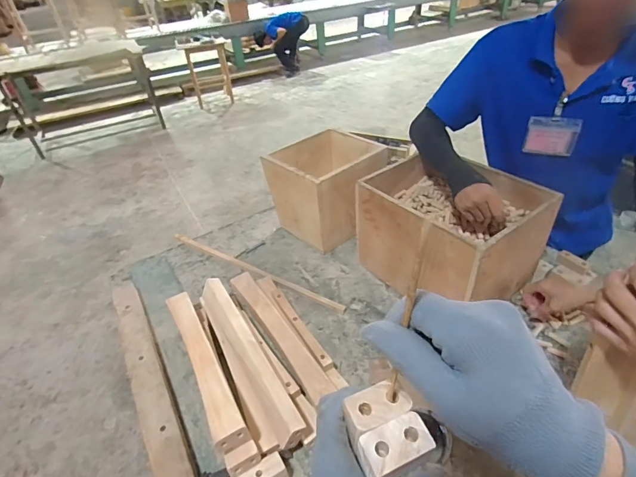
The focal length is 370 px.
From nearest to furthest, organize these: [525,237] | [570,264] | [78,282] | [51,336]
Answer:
[525,237] < [570,264] < [51,336] < [78,282]

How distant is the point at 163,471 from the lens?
0.58 meters

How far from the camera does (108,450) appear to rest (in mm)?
1435

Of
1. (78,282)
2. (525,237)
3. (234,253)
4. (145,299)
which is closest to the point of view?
(525,237)

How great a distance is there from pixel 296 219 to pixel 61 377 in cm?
152.5

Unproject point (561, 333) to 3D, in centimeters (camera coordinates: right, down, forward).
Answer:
(48.9, 19.0, 74.8)

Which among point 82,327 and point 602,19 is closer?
point 602,19

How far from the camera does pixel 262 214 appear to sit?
47.74 inches

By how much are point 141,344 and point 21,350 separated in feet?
5.33

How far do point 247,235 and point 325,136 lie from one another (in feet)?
1.23

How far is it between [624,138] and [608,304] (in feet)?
2.05

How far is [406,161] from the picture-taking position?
909 millimetres

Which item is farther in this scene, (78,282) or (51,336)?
(78,282)

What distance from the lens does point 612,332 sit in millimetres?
407

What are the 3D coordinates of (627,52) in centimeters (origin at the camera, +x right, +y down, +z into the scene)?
(63.3, -38.2, 76.2)

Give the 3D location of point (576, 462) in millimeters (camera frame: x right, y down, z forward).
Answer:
(125, 109, 180)

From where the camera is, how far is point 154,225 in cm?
264.2

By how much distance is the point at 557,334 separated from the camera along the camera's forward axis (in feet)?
2.46

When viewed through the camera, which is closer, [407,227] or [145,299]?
[407,227]

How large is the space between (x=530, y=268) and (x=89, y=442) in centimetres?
169.7

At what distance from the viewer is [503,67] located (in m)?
0.86

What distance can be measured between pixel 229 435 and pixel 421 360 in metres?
0.43

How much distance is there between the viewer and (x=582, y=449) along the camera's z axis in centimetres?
18.1
